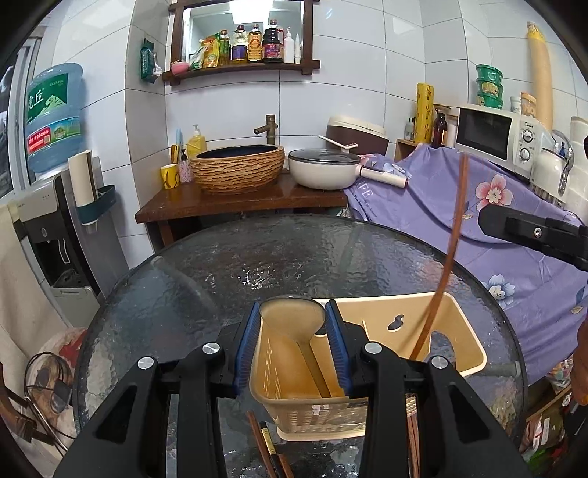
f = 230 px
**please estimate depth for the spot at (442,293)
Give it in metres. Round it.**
I'd estimate 0.14m.

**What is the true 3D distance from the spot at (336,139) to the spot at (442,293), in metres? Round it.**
They're about 0.93m apart.

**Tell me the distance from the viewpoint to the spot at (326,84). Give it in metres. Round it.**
Close to 0.93m.

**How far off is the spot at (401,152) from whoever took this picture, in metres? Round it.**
That's 1.13m.

